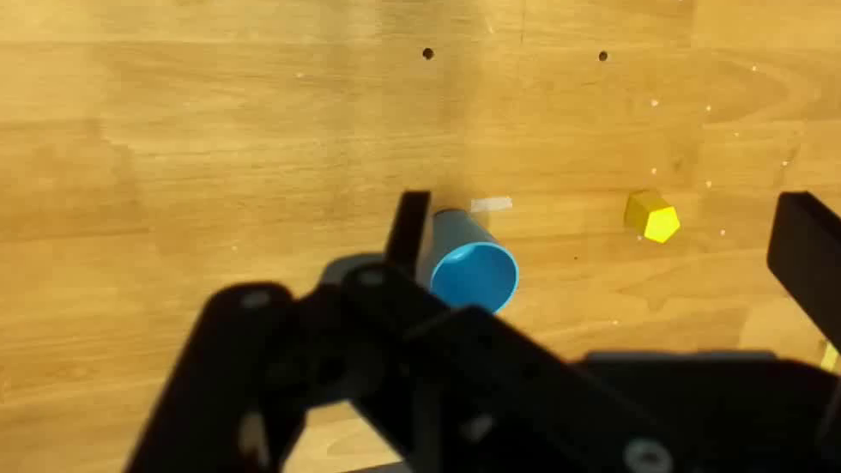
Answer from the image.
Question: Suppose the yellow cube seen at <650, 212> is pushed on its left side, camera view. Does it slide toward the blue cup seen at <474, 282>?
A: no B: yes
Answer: A

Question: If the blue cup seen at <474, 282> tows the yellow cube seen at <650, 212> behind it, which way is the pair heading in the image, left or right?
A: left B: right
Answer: A

